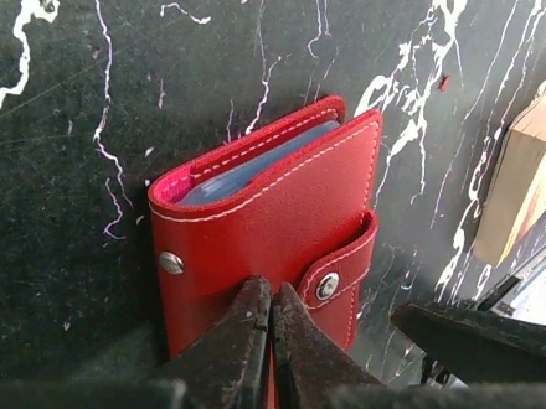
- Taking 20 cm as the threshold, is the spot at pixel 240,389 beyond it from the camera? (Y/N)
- N
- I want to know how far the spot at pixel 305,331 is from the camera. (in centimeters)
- roughly 10.1 cm
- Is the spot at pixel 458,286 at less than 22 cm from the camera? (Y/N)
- N
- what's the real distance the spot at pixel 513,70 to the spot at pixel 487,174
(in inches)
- roughly 2.6 in
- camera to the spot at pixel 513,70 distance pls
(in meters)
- roughly 0.270 m
